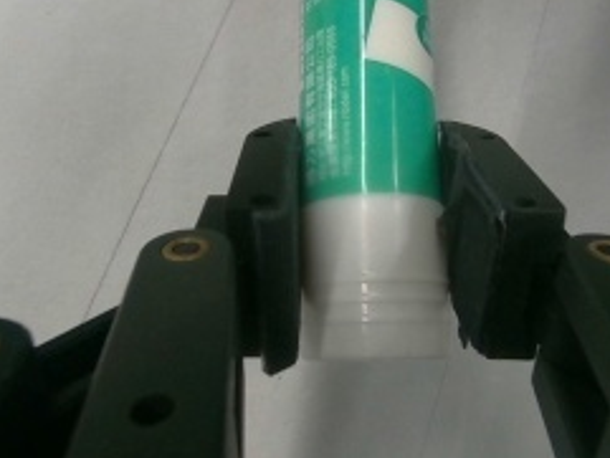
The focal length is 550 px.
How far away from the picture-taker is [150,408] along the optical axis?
5.2 cm

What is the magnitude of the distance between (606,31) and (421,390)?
119mm

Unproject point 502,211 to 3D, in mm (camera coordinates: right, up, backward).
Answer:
(25, 2, -69)

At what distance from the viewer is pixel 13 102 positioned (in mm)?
166

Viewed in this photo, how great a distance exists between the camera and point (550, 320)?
7.2 cm

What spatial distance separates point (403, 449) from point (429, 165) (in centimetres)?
8.0

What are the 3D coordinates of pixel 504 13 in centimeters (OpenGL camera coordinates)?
(6.1, 6.5, -16.2)

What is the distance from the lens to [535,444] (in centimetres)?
13.0

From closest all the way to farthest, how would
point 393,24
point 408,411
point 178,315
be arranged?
point 178,315 → point 393,24 → point 408,411

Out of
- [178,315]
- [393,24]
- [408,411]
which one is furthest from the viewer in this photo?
[408,411]

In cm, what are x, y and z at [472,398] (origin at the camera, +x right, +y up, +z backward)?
(4.1, -4.2, -13.4)

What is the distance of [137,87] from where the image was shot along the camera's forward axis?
164 mm

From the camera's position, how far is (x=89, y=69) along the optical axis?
0.17m

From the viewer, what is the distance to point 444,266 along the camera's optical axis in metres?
0.08

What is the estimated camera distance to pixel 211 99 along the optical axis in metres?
0.16

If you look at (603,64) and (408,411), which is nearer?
(408,411)

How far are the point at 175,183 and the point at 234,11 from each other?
58 mm

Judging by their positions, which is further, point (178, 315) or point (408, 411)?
point (408, 411)

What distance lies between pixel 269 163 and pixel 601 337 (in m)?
0.05

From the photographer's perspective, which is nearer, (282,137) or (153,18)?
(282,137)

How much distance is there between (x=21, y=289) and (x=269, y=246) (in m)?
0.11

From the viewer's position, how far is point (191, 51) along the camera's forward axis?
0.17 m
